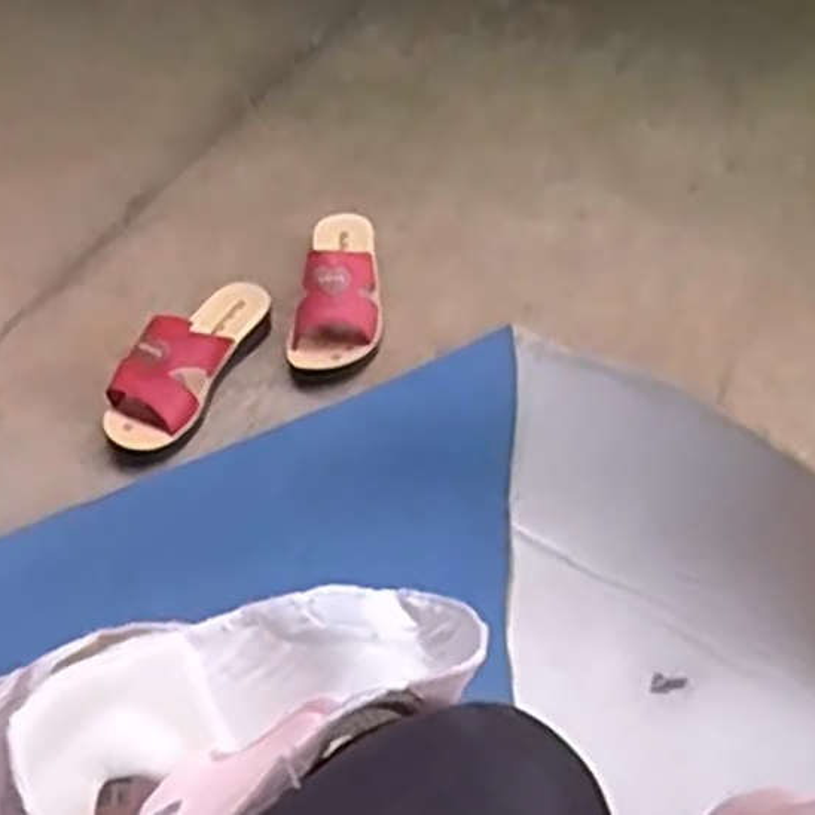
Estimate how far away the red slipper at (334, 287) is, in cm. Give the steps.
Opposite edges: (359, 214), (319, 382)
Real span across the line of sight ≈ 17.2 cm
Span in the image = √((359 − 319)² + (382 − 214)²) = 173 px
Focal length ≈ 1150 px
Depth = focal length × real span / span in the image = 1150 × 17.2 / 173 = 114.3 cm
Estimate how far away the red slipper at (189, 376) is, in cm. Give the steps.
Opposite edges: (243, 281), (117, 451)
Real span across the line of sight ≈ 19.8 cm
Span in the image = √((243 − 117)² + (451 − 281)²) = 212 px
Depth = focal length × real span / span in the image = 1150 × 19.8 / 212 = 107.4 cm
